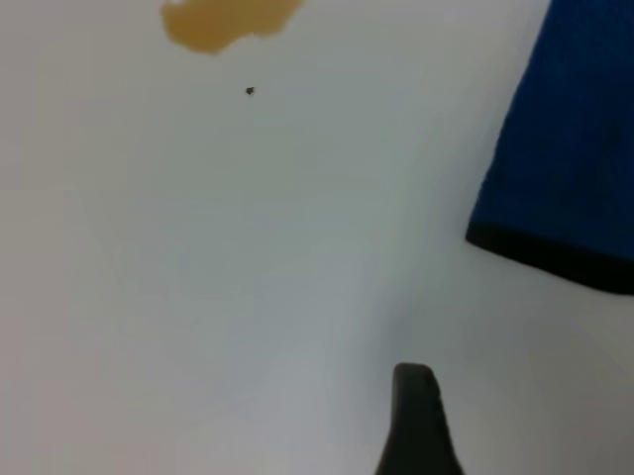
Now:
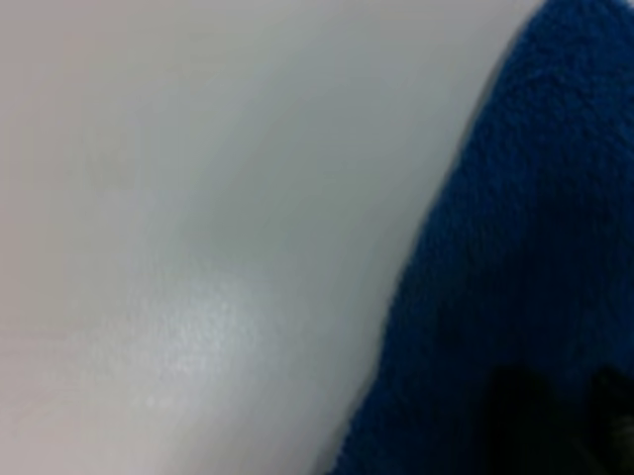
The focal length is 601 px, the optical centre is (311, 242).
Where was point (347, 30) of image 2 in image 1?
[455, 15]
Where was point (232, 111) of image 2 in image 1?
[409, 59]
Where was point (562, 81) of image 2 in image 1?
[561, 15]
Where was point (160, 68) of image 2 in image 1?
[377, 48]
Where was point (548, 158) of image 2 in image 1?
[560, 51]
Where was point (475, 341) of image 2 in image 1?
[537, 137]
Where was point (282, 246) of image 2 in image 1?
[440, 113]
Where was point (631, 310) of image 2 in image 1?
[611, 108]
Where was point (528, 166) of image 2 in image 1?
[551, 56]
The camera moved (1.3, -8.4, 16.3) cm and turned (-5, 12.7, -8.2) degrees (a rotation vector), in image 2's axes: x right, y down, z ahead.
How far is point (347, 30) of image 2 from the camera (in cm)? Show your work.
Match in image 1: (455, 15)
Lens distortion: small
Corrected for the turn = (455, 15) rotated by (5, -12.7, 8.2) degrees = (357, -24)
Shift in y = -24 - 30 = -54 px
Pixels from centre = -24 - 242 = -266 px
Depth = (focal length * move down - pixels from centre * move ahead) / shift = (601 * (-8.4) - (-266) * 16.3) / (-54) = (-5048.4 - (-4335.8)) / (-54) = -712.6 / (-54) = 13.2 cm
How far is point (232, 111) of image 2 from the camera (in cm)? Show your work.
Match in image 1: (409, 59)
Lens distortion: small
Corrected for the turn = (409, 59) rotated by (5, -12.7, 8.2) degrees = (305, 10)
Shift in y = 10 - 111 = -101 px
Pixels from centre = 10 - 242 = -232 px
Depth = (focal length * move down - pixels from centre * move ahead) / shift = (601 * (-8.4) - (-232) * 16.3) / (-101) = (-5048.4 - (-3781.6)) / (-101) = -1266.8 / (-101) = 12.5 cm
